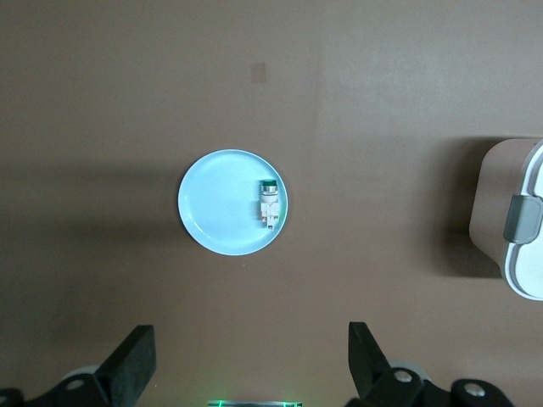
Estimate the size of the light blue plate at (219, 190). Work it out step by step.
True size ≈ 18.5 cm
Edges: (178, 202), (287, 202)
Apparent size = 287 - 178 = 109 px
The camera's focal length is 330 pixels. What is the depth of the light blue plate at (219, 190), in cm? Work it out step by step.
Distance from the camera = focal length * true size / apparent size = 330 * 18.5 / 109 = 56.0 cm
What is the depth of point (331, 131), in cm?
54.5
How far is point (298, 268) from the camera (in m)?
0.607
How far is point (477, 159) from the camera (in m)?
0.559
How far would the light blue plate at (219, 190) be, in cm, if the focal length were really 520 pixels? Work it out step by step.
Distance from the camera = focal length * true size / apparent size = 520 * 18.5 / 109 = 88.3 cm
